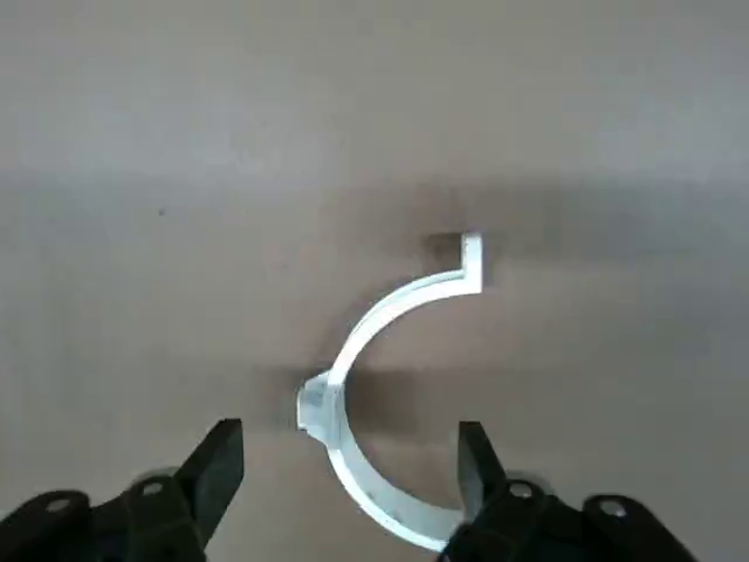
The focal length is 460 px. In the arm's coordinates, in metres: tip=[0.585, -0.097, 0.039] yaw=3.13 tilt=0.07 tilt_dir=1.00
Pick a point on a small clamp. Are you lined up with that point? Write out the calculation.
Small clamp: pixel (336, 412)
Going straight down, the gripper lands at: (362, 388)
Offset right in the picture ≈ -0.010 m
Offset up in the picture ≈ -0.007 m
Picture right, in the arm's axes = (cos(yaw), sin(yaw)) = (cos(3.13), sin(3.13)) = (-1.000, 0.012)
Picture up, in the arm's axes = (-sin(yaw), cos(yaw)) = (-0.012, -1.000)
Move = offset right · picture right + offset up · picture up = -0.010 · (-1.000, 0.012) + (-0.007) · (-0.012, -1.000) = (0.010, 0.007) m
New position = tip + move = (0.585, -0.097) + (0.010, 0.007) = (0.595, -0.090) m
Length of the move = √(0.010² + 0.007²) = 0.012 m
Lined up (within 0.02 m)? 0.012 < 0.02, so yes
